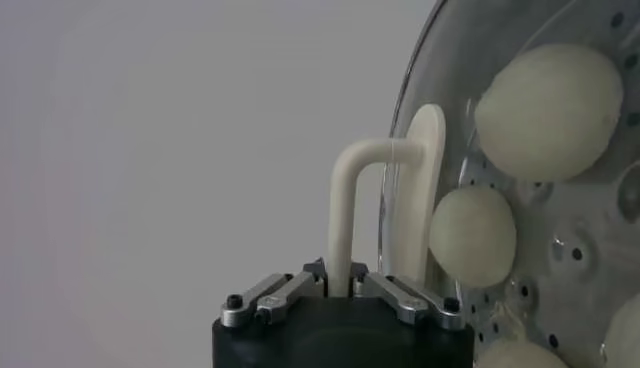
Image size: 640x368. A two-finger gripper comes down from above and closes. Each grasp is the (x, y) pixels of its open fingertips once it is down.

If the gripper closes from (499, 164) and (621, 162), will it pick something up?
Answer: No

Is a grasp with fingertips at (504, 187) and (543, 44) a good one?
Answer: Yes

